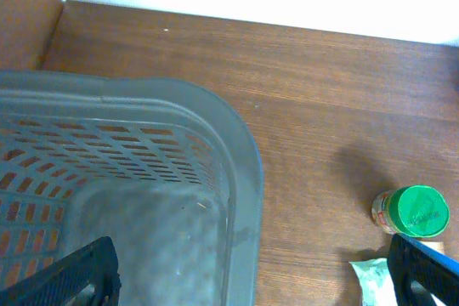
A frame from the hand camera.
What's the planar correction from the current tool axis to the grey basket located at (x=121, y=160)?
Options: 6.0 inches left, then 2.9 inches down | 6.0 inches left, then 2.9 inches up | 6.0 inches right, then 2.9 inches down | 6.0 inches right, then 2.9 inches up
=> 6.0 inches left, then 2.9 inches down
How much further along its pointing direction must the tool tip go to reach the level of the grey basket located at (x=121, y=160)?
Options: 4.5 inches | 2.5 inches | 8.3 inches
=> 8.3 inches
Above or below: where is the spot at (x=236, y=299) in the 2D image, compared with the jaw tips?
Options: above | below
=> below
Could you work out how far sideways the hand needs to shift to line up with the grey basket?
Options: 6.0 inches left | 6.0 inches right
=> 6.0 inches left
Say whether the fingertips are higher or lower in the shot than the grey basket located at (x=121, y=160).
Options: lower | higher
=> lower
